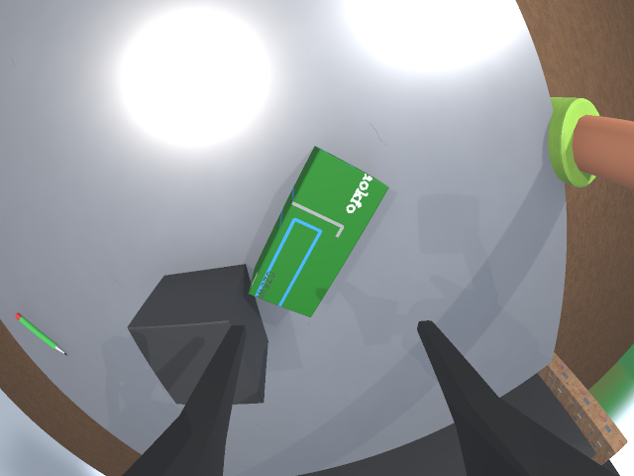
The distance from the camera to pixel column 257, row 432 comes out to 12.0 in.
Comparing the pen at column 39, row 333 and the box at column 315, row 232, the more distant object is the pen.
Pixel column 178, row 249 lies at roughly 7.9 in from the camera.
Measured from the camera, the farther of pixel column 394, row 178 and pixel column 604, row 192 is pixel column 604, row 192.
Between pixel column 541, row 281 and pixel column 401, row 86, the object deeper in the scene is pixel column 541, row 281.
The depth of pixel column 461, row 71 is 6.6 in.
Pixel column 257, row 432 and the pen at column 39, row 333 are 12.5 in apart.
